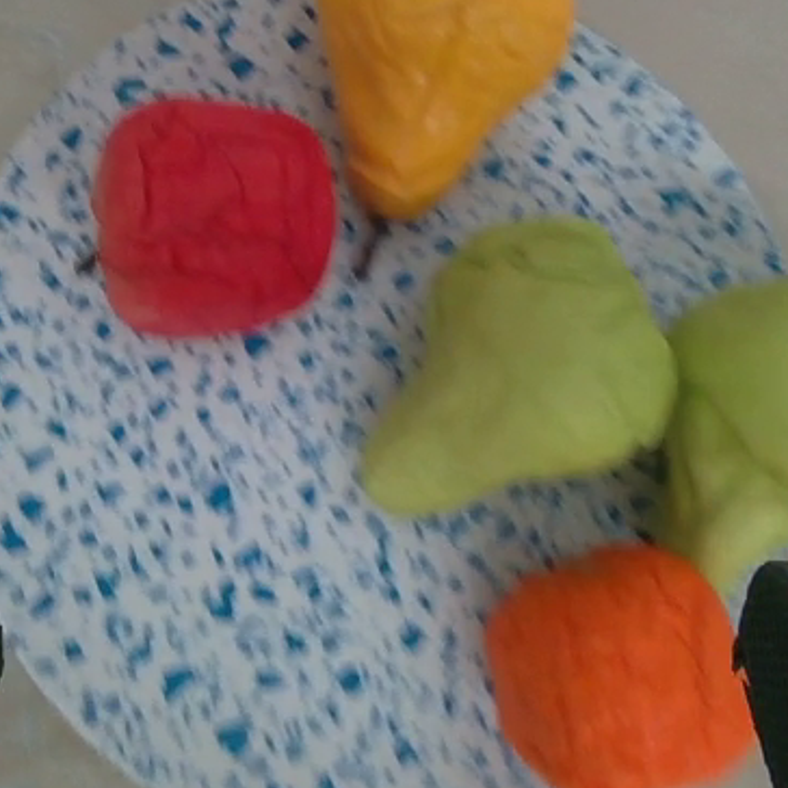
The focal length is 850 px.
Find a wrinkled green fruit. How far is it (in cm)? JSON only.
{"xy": [546, 377], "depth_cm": 18.6}
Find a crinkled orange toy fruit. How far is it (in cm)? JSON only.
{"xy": [609, 648], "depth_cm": 18.3}
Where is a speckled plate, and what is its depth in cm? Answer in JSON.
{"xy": [263, 641], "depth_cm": 21.9}
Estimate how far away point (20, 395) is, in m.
0.219
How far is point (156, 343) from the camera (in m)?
0.231
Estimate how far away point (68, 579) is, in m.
0.211
